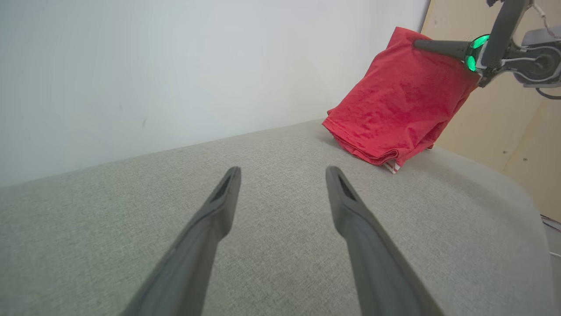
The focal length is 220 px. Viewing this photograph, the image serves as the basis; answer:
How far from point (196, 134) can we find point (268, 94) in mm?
211

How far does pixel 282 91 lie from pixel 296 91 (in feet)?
0.166

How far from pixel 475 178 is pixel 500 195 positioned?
0.049 m

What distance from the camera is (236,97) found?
51.5 centimetres

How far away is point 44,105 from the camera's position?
1.008 feet

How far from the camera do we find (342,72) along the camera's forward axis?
2.313ft

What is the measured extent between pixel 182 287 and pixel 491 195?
0.413m

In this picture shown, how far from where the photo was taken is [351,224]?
76 mm

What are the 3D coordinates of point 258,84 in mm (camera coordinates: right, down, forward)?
(-53, -170, 538)

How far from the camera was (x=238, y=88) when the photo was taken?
0.511m

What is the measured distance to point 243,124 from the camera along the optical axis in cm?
55.4

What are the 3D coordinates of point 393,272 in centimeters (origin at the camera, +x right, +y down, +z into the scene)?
(3.1, 3.3, 5.8)

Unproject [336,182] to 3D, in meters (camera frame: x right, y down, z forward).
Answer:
(0.024, 0.013, 0.093)

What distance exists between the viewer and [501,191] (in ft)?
1.021

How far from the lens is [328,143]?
0.438 m

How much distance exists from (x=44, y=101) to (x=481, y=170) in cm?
72.6

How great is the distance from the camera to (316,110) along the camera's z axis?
0.697 metres

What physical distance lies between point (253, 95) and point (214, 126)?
4.98 inches

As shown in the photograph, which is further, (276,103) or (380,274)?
(276,103)
